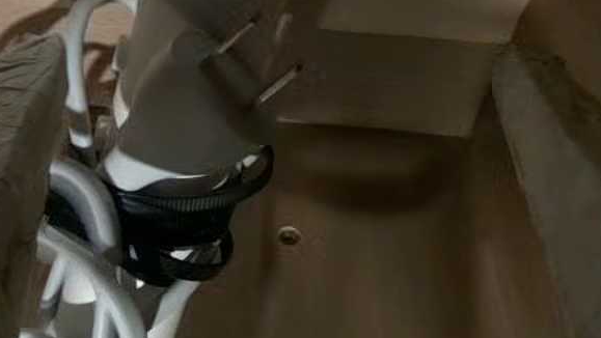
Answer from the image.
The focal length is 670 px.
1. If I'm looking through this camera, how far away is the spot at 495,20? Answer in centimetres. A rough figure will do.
24
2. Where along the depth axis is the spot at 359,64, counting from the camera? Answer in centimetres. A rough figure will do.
25
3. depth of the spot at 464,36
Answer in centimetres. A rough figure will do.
24
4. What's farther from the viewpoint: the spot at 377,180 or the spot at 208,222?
spot at 377,180
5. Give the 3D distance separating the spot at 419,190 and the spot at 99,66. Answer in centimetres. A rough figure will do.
13
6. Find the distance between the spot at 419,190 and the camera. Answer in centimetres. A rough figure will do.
27
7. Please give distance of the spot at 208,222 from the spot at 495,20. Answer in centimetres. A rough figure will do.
14
